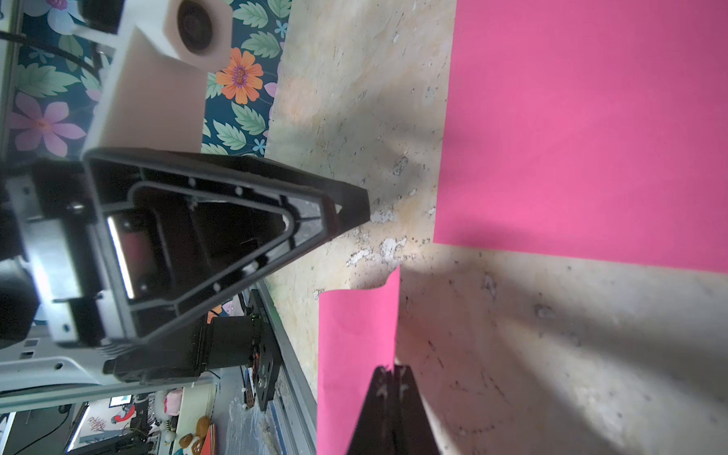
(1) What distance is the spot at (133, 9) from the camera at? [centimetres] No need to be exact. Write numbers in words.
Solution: eleven centimetres
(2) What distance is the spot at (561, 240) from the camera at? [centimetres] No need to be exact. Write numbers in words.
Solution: nine centimetres
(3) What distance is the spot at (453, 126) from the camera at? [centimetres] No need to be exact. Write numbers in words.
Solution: fourteen centimetres
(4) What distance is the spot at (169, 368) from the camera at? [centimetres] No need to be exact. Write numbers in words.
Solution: thirty-four centimetres
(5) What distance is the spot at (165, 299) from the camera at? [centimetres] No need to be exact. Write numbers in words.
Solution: ten centimetres
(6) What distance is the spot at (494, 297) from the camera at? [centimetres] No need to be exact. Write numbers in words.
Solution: eleven centimetres
